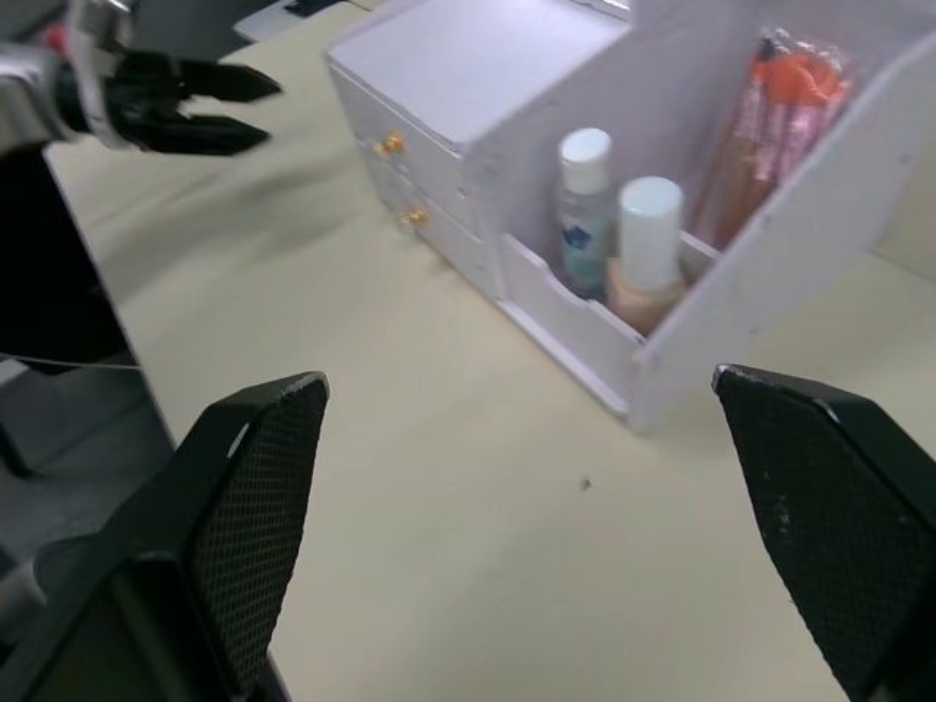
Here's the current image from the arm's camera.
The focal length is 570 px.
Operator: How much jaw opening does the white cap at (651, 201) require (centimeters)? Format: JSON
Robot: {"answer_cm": 2.3}
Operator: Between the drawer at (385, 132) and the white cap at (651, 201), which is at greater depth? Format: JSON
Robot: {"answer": "drawer"}
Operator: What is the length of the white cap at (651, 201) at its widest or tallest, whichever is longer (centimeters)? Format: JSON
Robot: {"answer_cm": 4.8}
